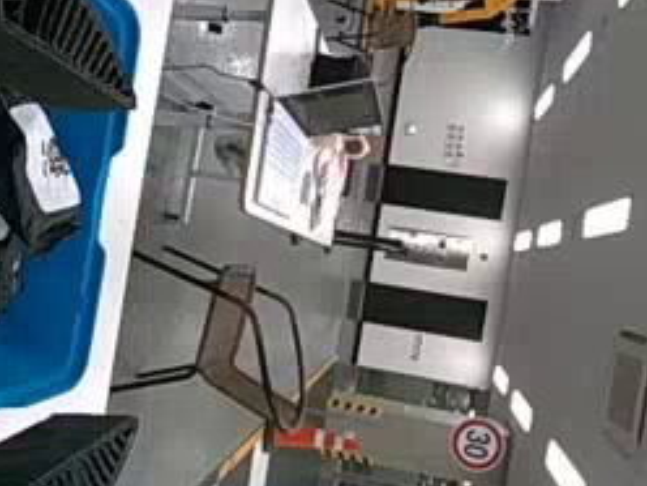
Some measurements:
Measured from the camera, the spot at (418, 79) is nine hundred five centimetres away.
The distance from the camera to the spot at (395, 385) is nine hundred eighty-three centimetres.
The straight-line distance between the spot at (163, 340) and the spot at (277, 471) is three hundred forty-five centimetres.
The spot at (163, 340) appears at a camera distance of two hundred sixty-one centimetres.
